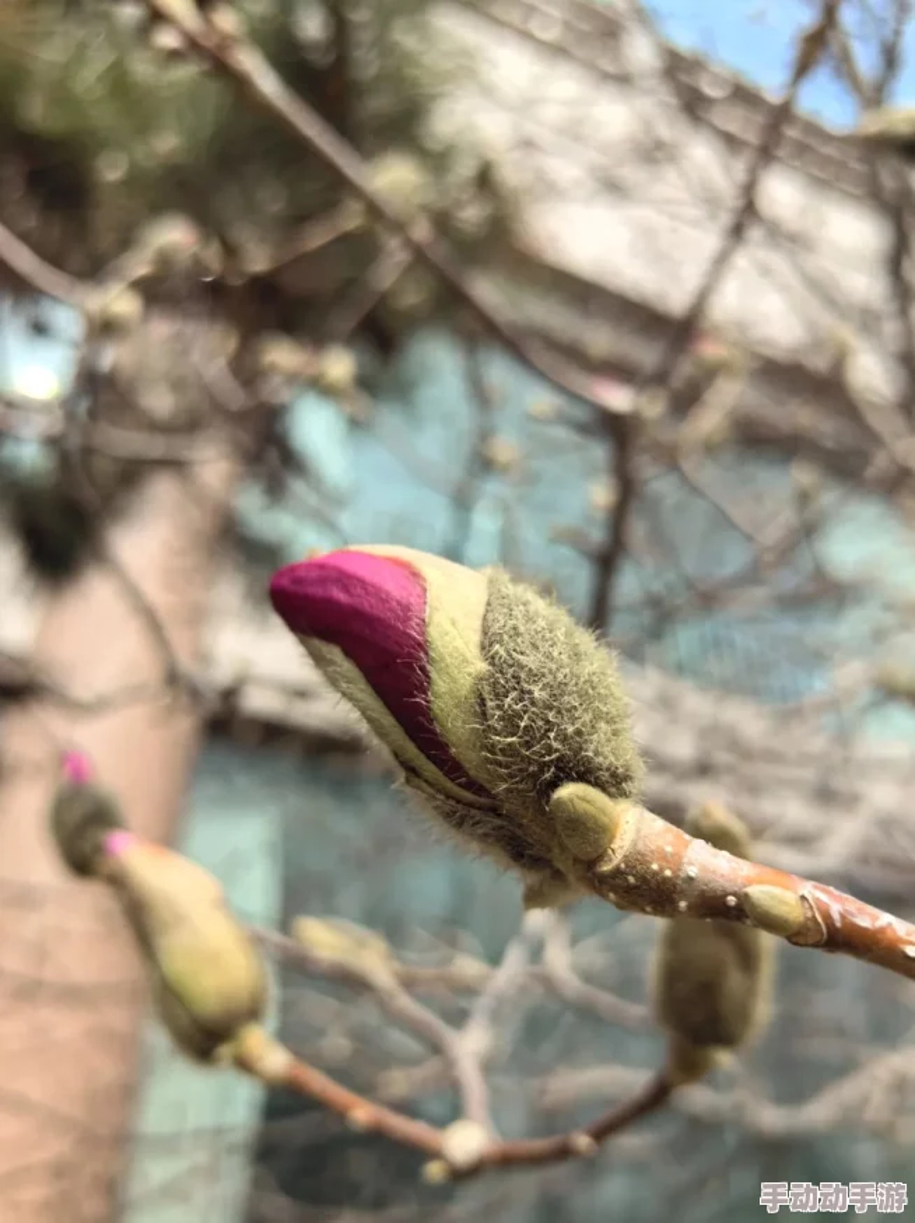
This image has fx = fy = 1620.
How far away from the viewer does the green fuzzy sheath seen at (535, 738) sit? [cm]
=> 11.8 cm.
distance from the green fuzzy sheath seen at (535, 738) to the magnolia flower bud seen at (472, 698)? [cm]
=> 0.6 cm.
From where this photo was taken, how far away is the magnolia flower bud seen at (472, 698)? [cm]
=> 12.0 cm.
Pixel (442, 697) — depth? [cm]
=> 12.0 cm.
